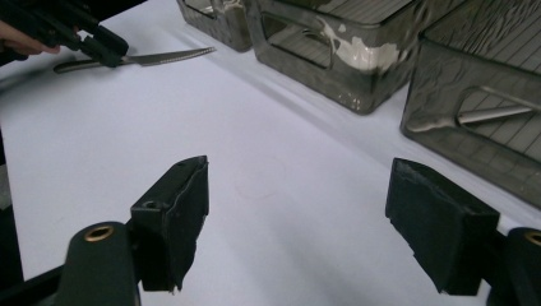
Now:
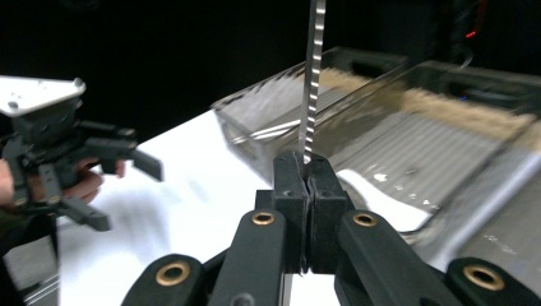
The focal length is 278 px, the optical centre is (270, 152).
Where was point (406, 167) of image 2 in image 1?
[378, 21]
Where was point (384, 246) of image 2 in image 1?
on the gripper
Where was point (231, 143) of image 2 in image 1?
[189, 12]
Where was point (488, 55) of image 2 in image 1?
out of view
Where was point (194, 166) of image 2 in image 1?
[149, 43]
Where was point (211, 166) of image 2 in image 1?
[168, 41]
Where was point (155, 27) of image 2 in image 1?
out of view
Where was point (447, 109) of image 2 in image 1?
out of view
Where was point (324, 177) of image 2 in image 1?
on the gripper
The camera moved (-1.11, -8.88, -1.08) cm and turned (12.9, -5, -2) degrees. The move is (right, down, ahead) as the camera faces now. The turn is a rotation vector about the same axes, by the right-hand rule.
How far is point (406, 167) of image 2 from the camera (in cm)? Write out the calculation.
In image 1: (378, 21)
Lens distortion: small
With the camera's turn undone = (378, 21) rotated by (-12.9, 5, 2) degrees = (401, 92)
Shift in y = 92 - 167 = -75 px
Pixels from centre = 92 - 152 = -60 px
Depth = (focal length * move down - pixels from centre * move ahead) / shift = (278 * (-8.88) - (-60) * (-1.08)) / (-75) = (-2468.64 - 64.8) / (-75) = -2533.44 / (-75) = 33.8 cm
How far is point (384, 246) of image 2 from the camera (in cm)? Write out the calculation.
In image 1: it moves with the camera, so can't triangulate
Depth by eye ≈ 5.9 cm
